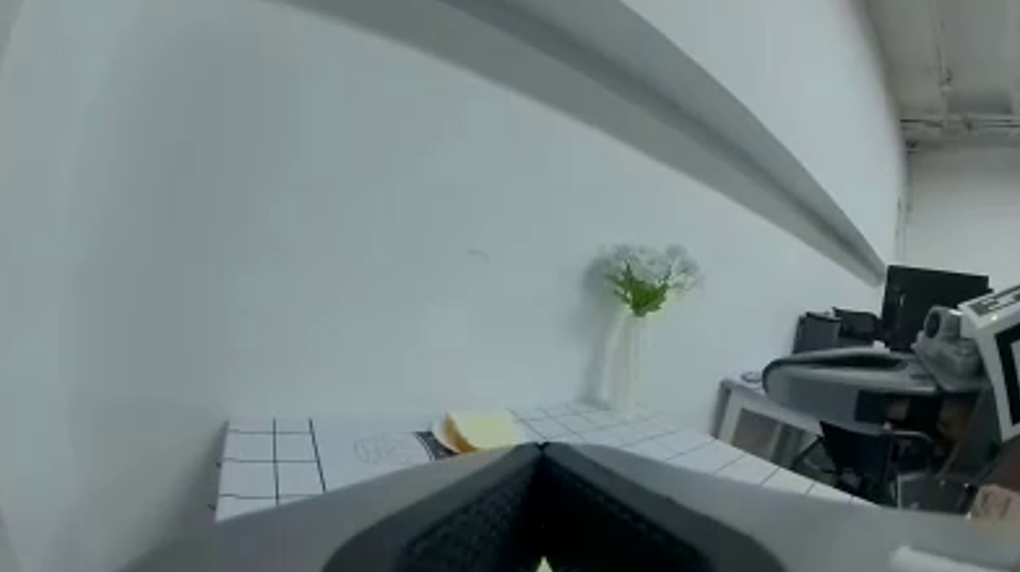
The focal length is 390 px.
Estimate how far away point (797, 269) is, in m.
1.569
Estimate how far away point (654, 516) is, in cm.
6.9
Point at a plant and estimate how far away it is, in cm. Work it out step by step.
Location: (641, 276)
Opposite edges: (615, 292), (682, 250)
Span in the image = √((682 - 615)² + (292 - 250)²) = 79 px
Physical span ≈ 15.7 cm
Distance from the camera = focal length × physical span / span in the image = 390 × 15.7 / 79 = 77.5 cm
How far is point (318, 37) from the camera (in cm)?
44.7
